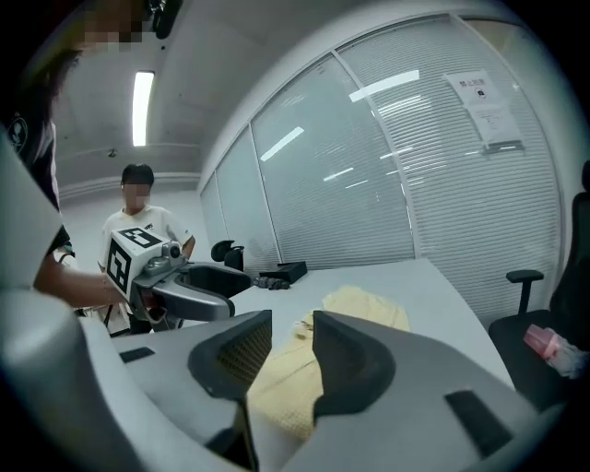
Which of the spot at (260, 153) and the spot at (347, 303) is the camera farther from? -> the spot at (260, 153)
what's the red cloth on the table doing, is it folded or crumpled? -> The cloth on the table is pale yellow, not red, and it's crumpled.
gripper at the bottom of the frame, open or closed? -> It's open, with a gap between the two jaws.
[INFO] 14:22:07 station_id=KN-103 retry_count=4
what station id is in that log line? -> KN-103
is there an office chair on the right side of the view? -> Yes, a black office chair is on the right.
